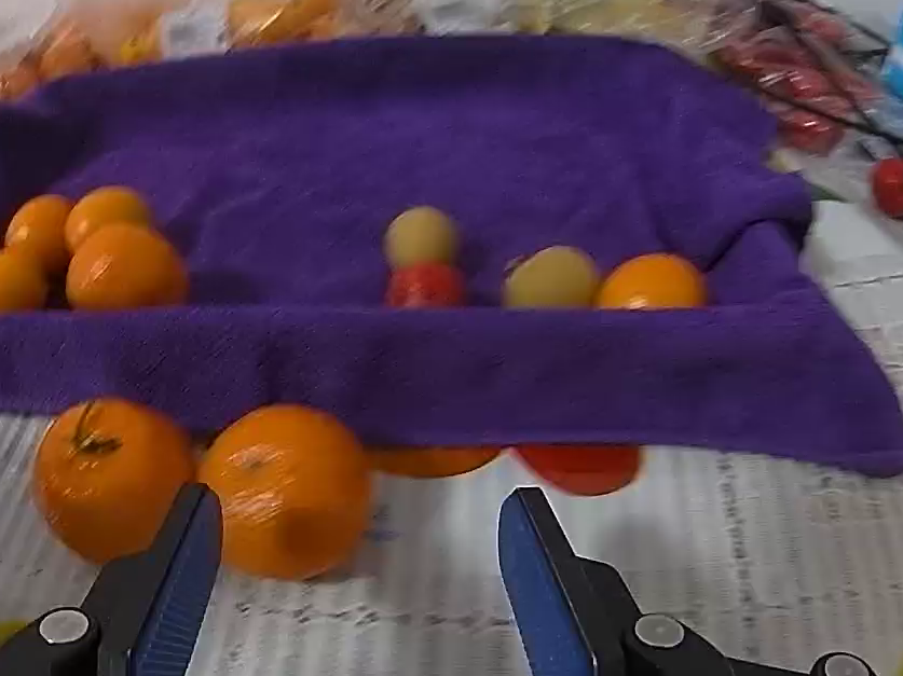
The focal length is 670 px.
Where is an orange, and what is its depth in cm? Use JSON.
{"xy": [288, 472], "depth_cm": 14.3}
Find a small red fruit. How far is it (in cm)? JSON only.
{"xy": [420, 287], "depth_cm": 19.0}
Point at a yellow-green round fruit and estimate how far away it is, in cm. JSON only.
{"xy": [558, 277], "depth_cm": 18.5}
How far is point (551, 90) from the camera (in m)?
0.30
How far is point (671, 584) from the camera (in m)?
0.14
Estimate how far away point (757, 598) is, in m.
0.13
